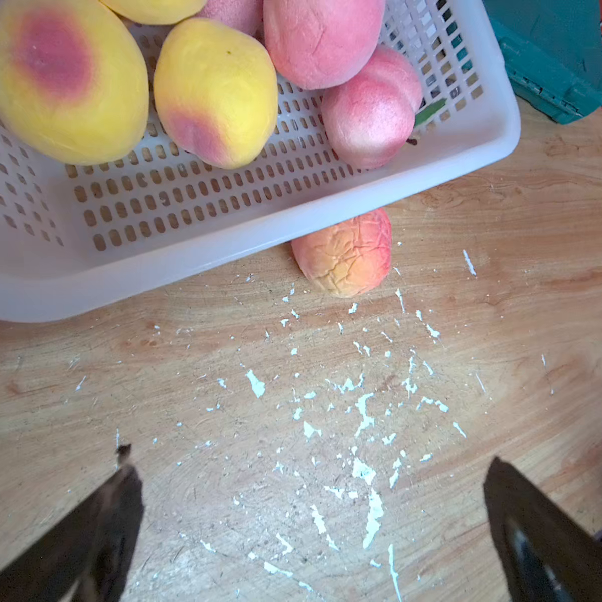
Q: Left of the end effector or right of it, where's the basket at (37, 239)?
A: left
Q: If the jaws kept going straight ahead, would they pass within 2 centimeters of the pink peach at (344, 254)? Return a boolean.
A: false
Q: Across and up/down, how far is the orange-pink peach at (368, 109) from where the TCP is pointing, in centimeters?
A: right 4.9, then up 8.8
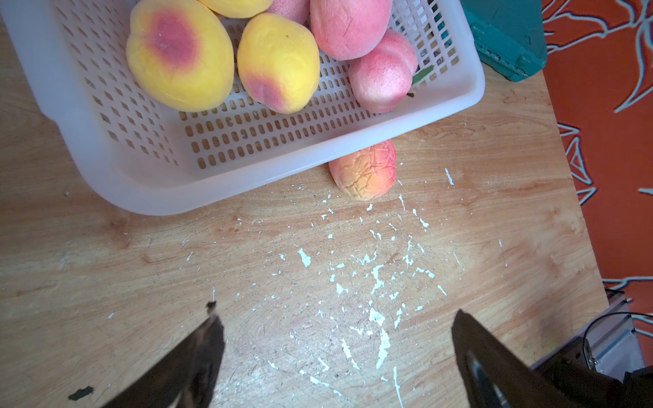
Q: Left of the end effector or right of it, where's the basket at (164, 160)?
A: left
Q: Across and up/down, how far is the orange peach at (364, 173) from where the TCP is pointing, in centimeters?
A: right 3.4, then up 0.6
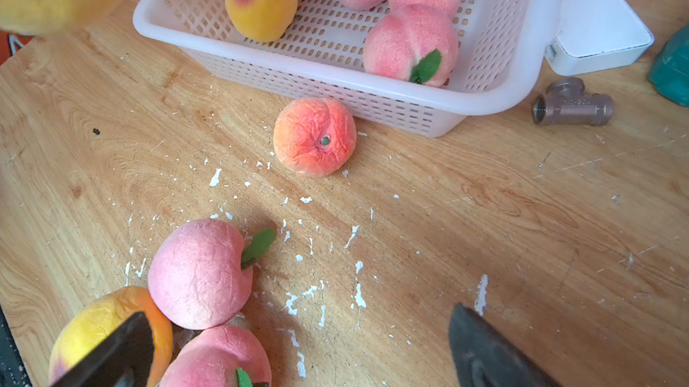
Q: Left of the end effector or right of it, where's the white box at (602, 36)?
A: right
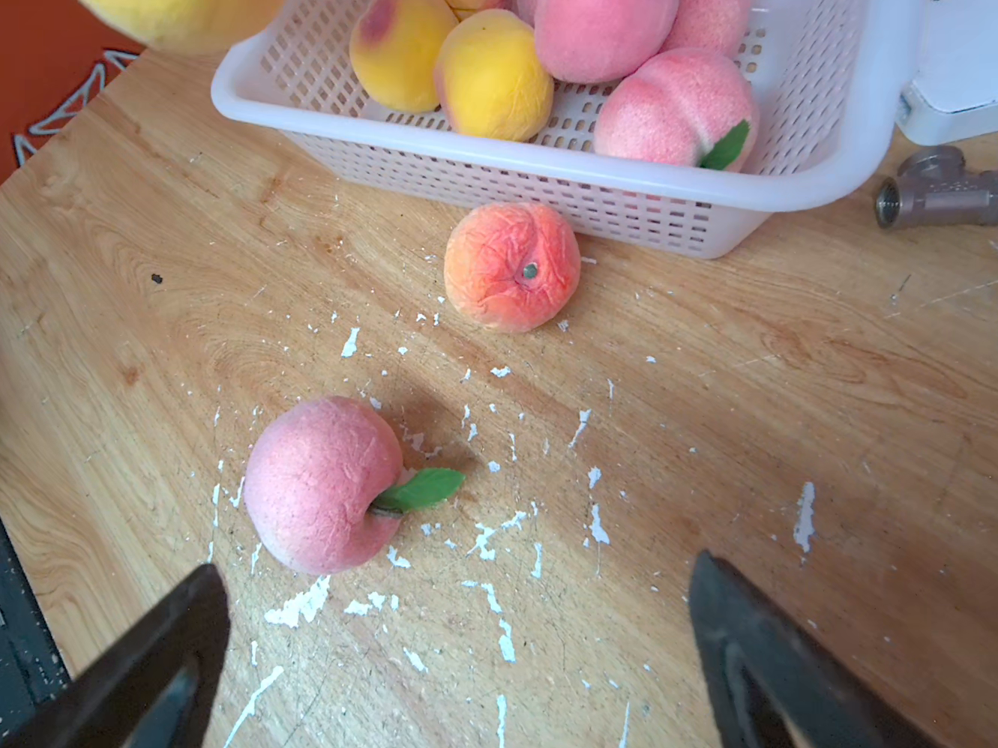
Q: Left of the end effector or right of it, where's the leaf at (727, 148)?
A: right
